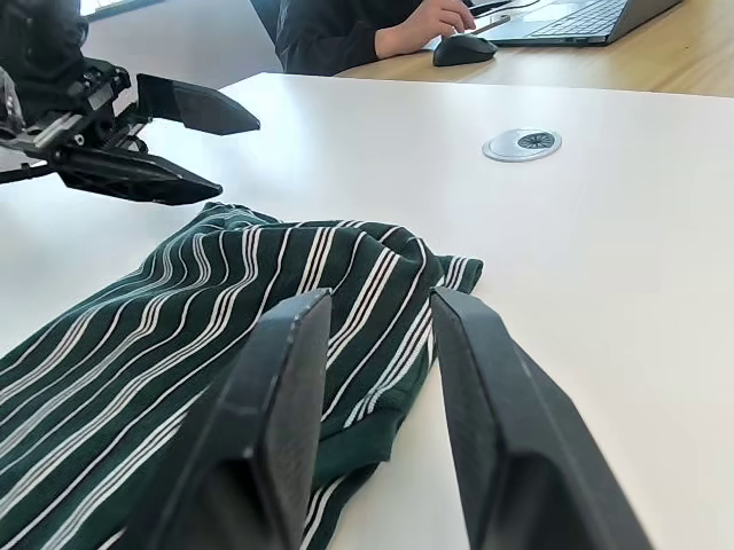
Operator: Please report the distance between the lens and the T-shirt @ 343,258. Measure in centimeters. No need to be exact. Format: JSON
Robot: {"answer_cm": 19}
Operator: Tell me if point 482,49 is farther away than point 570,81. Format: JSON
Robot: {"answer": true}
Operator: Where along the depth axis is point 704,212, counting from the camera (centimeters)? No need to be exact. Format: JSON
Robot: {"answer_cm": 19}
